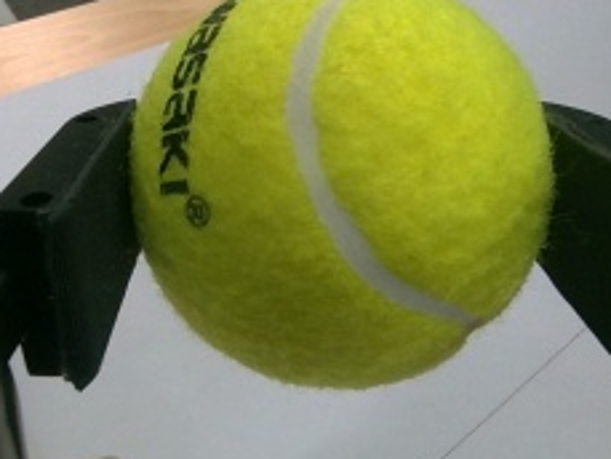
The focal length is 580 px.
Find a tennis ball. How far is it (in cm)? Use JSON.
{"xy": [340, 150], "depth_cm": 7.4}
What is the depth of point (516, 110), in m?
0.083
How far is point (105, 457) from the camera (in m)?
0.209
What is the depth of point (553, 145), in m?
0.098
